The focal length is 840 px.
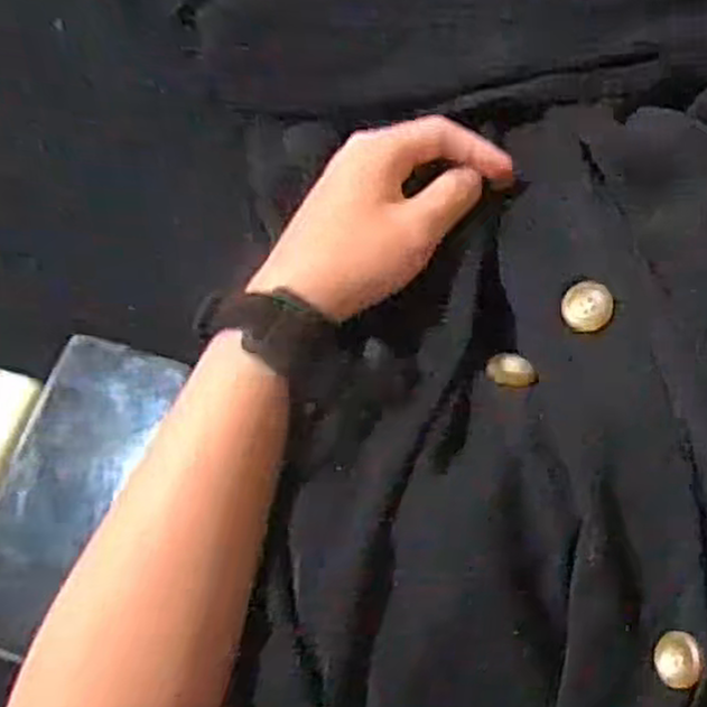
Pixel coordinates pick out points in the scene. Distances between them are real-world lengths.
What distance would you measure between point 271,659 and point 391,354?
0.156 metres

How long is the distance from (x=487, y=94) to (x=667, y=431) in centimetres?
22.6

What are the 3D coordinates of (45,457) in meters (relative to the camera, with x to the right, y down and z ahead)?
(-0.154, 0.058, 0.477)

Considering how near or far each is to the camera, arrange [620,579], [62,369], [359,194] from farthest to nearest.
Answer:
[62,369] → [359,194] → [620,579]

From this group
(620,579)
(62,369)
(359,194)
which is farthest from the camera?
(62,369)

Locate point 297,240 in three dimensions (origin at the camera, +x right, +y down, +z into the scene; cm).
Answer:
(-2.3, -5.2, 42.8)

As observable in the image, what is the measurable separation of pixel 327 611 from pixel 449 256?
0.187 m

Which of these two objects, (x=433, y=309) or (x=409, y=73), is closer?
(x=433, y=309)

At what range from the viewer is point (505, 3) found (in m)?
0.509

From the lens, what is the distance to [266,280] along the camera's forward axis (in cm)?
41.6

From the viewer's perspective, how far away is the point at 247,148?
19.86 inches

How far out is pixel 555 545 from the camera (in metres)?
0.373

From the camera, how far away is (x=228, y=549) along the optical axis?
0.404m

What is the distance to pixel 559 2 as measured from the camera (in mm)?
501

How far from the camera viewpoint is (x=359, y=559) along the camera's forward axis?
396mm

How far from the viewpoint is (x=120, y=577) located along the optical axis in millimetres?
389

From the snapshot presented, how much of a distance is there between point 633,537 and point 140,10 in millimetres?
377

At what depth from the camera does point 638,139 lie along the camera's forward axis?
1.442 feet

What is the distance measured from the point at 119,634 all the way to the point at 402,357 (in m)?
0.179

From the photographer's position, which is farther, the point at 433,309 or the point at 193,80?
the point at 193,80

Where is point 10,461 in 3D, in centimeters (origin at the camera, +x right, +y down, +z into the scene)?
(-17.1, 6.0, 48.0)

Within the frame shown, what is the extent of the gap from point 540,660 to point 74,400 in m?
0.279
